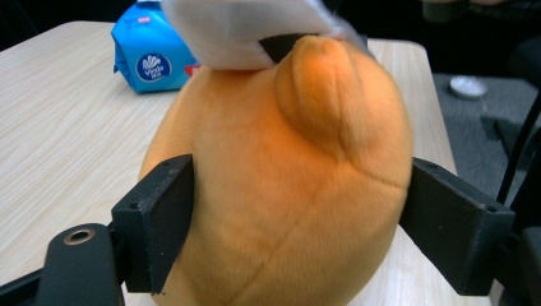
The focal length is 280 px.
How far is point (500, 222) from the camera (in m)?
0.063
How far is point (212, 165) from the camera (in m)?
0.083
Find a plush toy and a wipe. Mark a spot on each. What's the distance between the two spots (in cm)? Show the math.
Plush toy: at (290, 126), depth ~ 7.4 cm
Wipe: at (155, 60), depth ~ 27.7 cm
Difference in the image plane ~ 14.9 cm
Depth difference = 27.7 - 7.4 = 20.3 cm
Total distance = sqrt(difference in the image plane**2 + depth difference**2) = sqrt(14.9**2 + 20.3**2) = 25.2 cm
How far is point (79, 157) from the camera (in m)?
0.239
